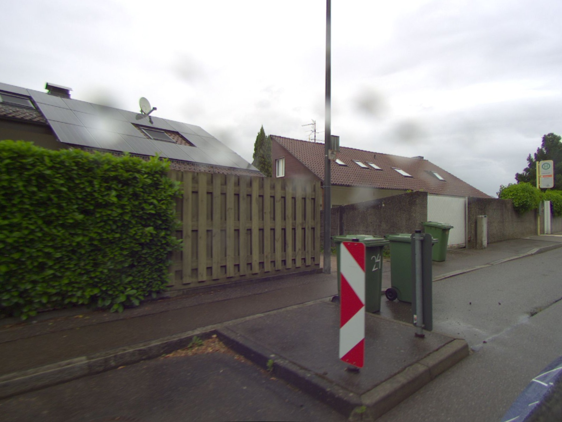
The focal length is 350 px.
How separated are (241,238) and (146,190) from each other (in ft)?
6.07

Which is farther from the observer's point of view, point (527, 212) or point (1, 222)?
point (527, 212)

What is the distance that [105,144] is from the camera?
10.5 metres

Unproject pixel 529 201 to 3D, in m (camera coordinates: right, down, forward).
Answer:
(11.04, -0.42, 16.09)

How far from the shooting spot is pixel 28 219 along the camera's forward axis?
385 centimetres

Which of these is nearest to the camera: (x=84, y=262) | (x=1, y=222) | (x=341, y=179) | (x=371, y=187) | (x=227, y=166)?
(x=1, y=222)

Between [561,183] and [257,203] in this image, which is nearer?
[257,203]

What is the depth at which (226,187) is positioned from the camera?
19.4ft

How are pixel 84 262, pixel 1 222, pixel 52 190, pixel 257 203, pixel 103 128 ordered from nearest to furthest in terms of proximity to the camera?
pixel 1 222 → pixel 52 190 → pixel 84 262 → pixel 257 203 → pixel 103 128

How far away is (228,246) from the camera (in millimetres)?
5901

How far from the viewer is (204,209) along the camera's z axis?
18.4ft

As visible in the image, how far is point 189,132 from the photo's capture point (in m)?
16.2

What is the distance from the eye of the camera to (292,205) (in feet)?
22.8

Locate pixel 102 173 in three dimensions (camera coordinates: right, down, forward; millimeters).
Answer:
(-2343, -473, 4451)

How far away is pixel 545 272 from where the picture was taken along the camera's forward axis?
8.57m

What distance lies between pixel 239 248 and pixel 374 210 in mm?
6919

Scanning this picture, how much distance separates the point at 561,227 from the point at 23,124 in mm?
27022

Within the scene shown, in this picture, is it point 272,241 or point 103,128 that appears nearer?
point 272,241

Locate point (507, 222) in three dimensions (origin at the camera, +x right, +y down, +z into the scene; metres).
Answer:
(9.54, 0.44, 15.24)

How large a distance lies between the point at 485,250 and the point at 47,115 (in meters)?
14.9

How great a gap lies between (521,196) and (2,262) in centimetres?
1850

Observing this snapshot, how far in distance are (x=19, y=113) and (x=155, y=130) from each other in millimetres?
4986

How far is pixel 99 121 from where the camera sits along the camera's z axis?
40.4 ft
